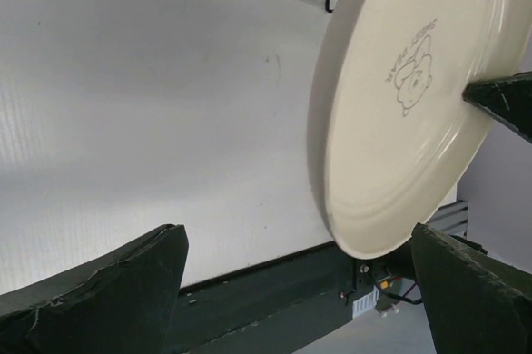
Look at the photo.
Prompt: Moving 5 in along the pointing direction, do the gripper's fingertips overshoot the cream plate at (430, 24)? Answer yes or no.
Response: Yes

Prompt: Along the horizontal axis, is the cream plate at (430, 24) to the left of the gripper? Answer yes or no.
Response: No

